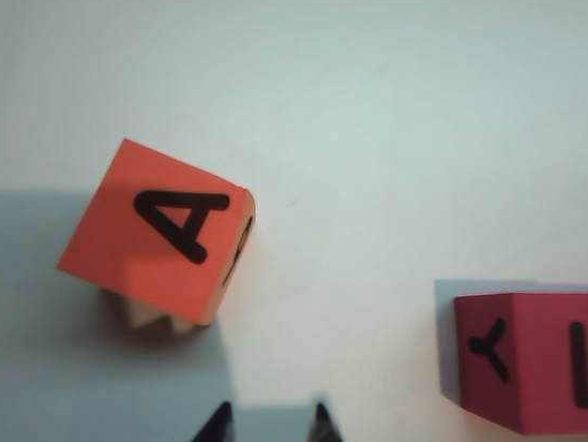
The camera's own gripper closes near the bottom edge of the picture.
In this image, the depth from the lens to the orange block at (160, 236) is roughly 16.7 centimetres.
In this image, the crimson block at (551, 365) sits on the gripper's right.
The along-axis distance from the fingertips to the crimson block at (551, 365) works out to 6.7 centimetres.
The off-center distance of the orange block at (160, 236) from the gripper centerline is 4.7 centimetres left.
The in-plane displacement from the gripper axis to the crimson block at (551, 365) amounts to 9.2 centimetres right and 5.0 centimetres down.
